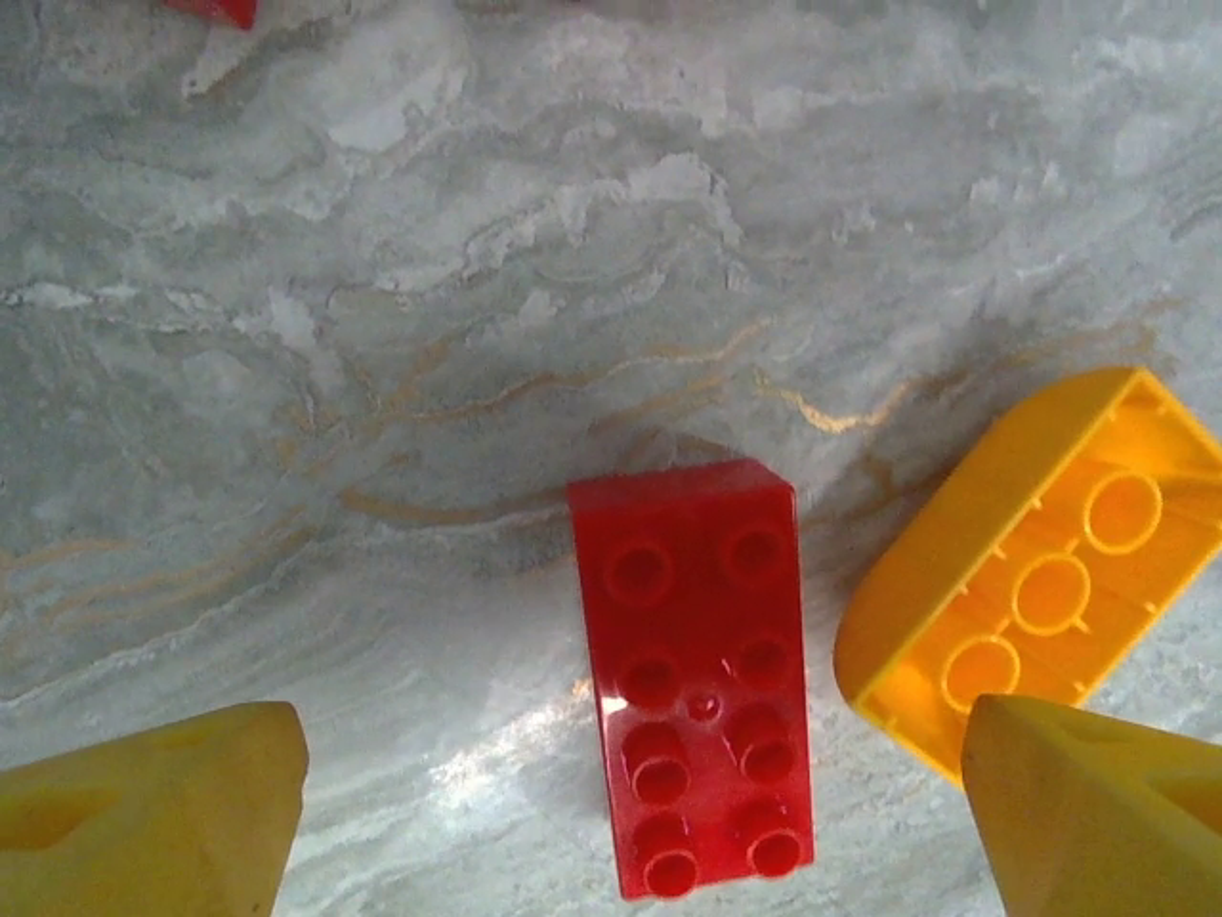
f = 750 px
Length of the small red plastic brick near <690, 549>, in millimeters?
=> That's around 65 mm.
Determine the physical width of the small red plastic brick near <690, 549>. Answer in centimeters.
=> 3.1 cm wide.
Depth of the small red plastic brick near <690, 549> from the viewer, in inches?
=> 4.1 in or so.
